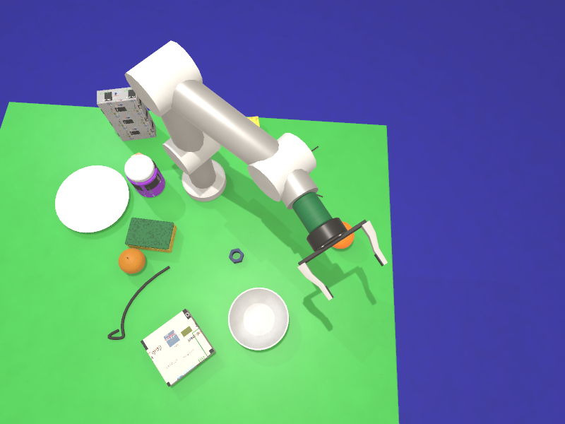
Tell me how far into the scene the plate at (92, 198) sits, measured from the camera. Roughly 40.2 inches.
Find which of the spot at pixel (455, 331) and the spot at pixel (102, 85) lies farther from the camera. The spot at pixel (102, 85) lies farther out.
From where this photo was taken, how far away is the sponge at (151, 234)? Its depth is about 37.8 inches.
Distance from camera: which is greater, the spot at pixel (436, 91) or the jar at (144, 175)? the spot at pixel (436, 91)
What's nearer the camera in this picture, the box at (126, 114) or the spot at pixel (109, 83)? The box at (126, 114) is closer to the camera.
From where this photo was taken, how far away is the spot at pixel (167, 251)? Somewhere near 38.5 inches.
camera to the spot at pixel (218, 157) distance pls About 42.4 inches.
